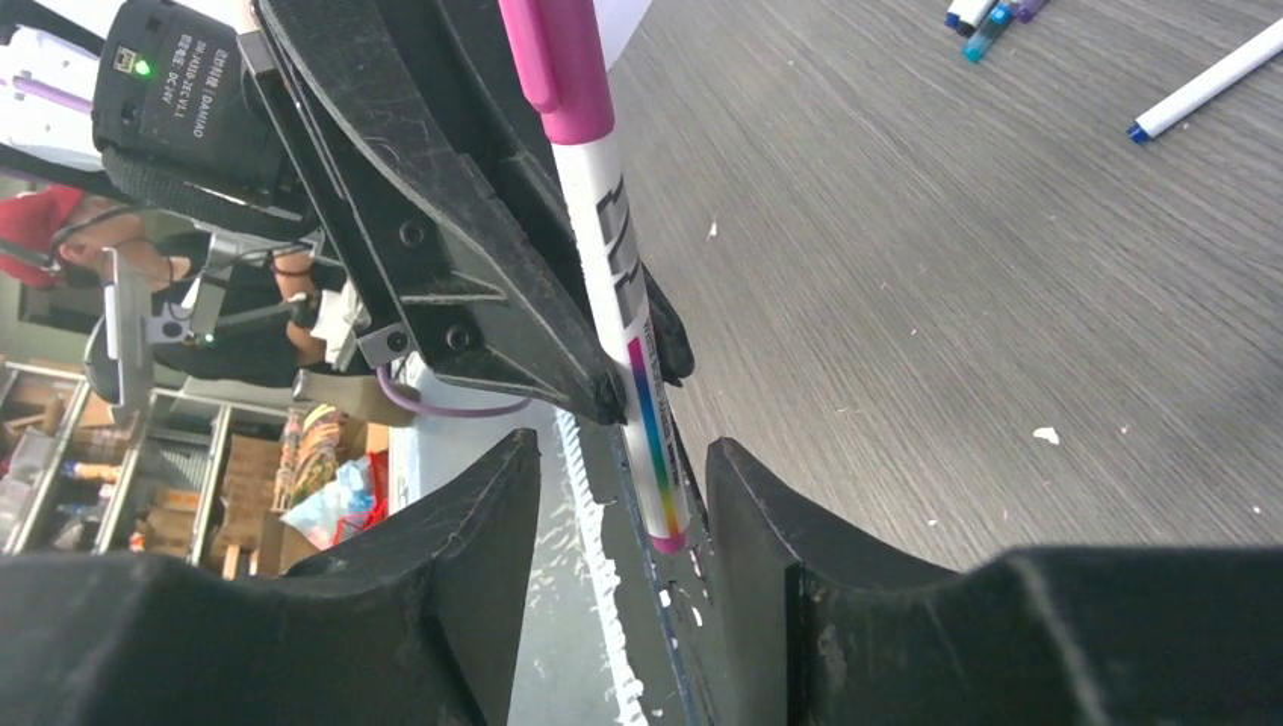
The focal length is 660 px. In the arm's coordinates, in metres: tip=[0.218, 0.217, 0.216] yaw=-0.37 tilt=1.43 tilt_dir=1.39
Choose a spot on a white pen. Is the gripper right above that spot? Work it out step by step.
White pen: pixel (1196, 86)
Spot straight below the gripper: (1022, 555)
Gap right in the image ≈ 0.110 m
Gap up in the image ≈ 0.155 m
Image right, in the arm's axes = (cos(yaw), sin(yaw)) = (cos(-0.37), sin(-0.37)) = (0.932, -0.362)
Image up, in the arm's axes = (-sin(yaw), cos(yaw)) = (0.362, 0.932)
Move = gap right · image right + gap up · image up = 0.110 · (0.932, -0.362) + 0.155 · (0.362, 0.932) = (0.159, 0.105) m
Goal = tip + move = (0.218, 0.217) + (0.159, 0.105) = (0.377, 0.322) m
Distance to move = √(0.159² + 0.105²) = 0.191 m
Lined up (within 0.02 m)? 0.191 ≥ 0.02, so no
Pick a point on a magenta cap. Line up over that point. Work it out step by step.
Magenta cap: pixel (554, 37)
Spot straight below the gripper: (1022, 555)
Gap right in the image ≈ 0.061 m (measured in the arm's xy plane; from this camera angle, the point appears left of the landing spot)
Gap up in the image ≈ 0.027 m
Image right, in the arm's axes = (cos(yaw), sin(yaw)) = (cos(-0.37), sin(-0.37)) = (0.932, -0.362)
Image up, in the arm's axes = (-sin(yaw), cos(yaw)) = (0.362, 0.932)
Move = gap right · image right + gap up · image up = 0.061 · (0.932, -0.362) + 0.027 · (0.362, 0.932) = (0.067, 0.003) m
Goal = tip + move = (0.218, 0.217) + (0.067, 0.003) = (0.285, 0.220) m
Distance to move = √(0.067² + 0.003²) = 0.067 m
Lined up before the move (within 0.02 m)? 0.067 ≥ 0.02, so no
